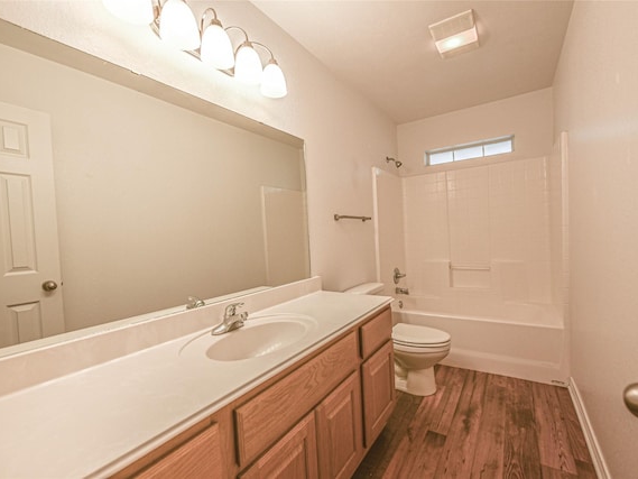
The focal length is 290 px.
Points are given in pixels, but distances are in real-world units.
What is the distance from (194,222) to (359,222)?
1434 mm

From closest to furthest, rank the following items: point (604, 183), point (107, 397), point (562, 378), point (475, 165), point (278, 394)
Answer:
point (107, 397) < point (278, 394) < point (604, 183) < point (562, 378) < point (475, 165)

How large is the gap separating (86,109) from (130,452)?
1006 millimetres

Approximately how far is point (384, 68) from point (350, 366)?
2080 mm

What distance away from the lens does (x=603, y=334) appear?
1.12 metres

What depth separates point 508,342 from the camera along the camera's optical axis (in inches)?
83.2

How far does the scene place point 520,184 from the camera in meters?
2.59

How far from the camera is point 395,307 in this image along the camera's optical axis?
2.48 m

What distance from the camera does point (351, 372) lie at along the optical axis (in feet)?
3.95

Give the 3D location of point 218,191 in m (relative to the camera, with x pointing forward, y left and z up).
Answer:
(1.36, 0.46, 0.22)

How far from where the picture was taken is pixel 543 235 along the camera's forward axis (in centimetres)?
252

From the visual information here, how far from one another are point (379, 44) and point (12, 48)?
177cm

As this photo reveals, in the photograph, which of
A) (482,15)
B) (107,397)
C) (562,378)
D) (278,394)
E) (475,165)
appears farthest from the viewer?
(475,165)

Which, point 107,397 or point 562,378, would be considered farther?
point 562,378

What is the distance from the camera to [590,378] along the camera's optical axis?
4.48 feet

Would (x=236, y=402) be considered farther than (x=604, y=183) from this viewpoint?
No

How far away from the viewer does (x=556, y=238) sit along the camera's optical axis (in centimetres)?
217

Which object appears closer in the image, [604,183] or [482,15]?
[604,183]

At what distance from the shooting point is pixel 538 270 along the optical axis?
2.54m

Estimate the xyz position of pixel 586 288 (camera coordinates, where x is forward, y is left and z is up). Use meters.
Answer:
(1.38, -1.38, -0.25)

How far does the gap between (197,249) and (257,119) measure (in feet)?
2.45

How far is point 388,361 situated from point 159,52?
5.66 ft

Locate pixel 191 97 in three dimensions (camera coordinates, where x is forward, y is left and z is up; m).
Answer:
(1.24, 0.53, 0.60)
